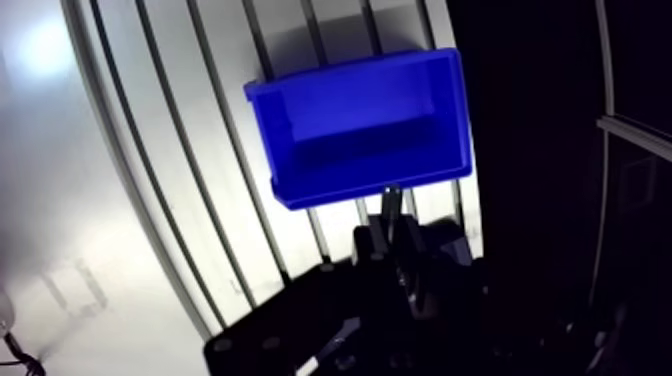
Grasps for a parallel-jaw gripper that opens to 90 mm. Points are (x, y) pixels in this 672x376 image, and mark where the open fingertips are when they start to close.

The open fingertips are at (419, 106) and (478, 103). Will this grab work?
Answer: Yes

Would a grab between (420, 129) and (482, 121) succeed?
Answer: Yes

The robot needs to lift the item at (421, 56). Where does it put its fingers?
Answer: [[396, 140], [411, 195]]

